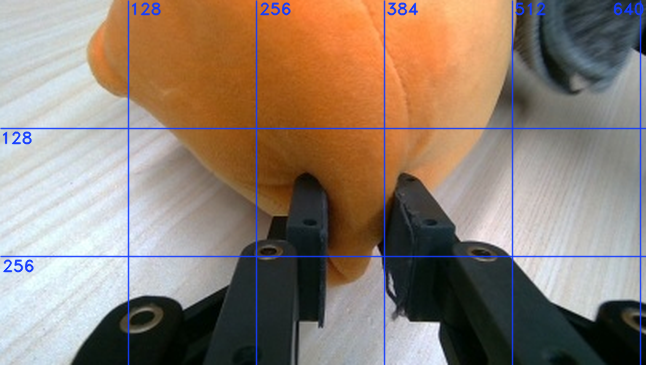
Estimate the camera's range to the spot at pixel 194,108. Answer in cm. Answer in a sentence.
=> It's 9 centimeters away.
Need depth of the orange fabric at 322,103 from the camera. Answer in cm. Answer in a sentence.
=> It's 7 centimeters away.
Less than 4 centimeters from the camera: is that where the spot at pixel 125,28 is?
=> no
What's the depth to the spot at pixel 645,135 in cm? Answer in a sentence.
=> I'd say 22 centimeters.
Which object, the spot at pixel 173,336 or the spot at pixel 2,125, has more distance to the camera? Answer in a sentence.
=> The spot at pixel 2,125 is further.
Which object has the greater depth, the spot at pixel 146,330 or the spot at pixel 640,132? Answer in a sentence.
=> The spot at pixel 640,132 is the more distant one.
